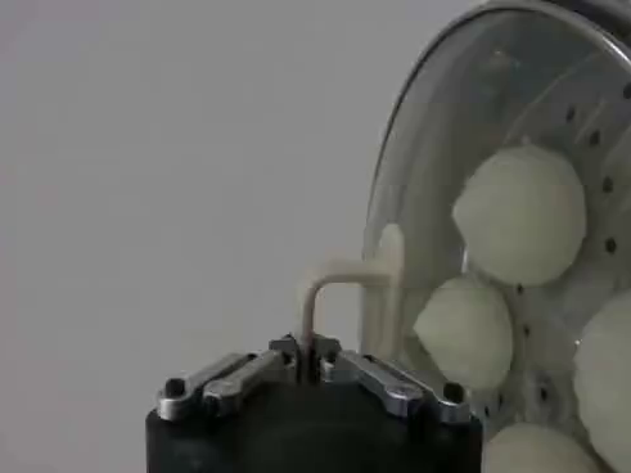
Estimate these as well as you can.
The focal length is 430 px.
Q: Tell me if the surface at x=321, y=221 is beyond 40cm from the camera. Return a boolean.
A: True
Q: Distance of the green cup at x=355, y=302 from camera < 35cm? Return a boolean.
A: No green cup in this image.
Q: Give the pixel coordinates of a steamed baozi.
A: x=521, y=214
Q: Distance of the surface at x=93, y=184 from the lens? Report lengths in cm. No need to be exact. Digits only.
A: 48
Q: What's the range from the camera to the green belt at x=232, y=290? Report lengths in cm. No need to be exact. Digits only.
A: Not visible.
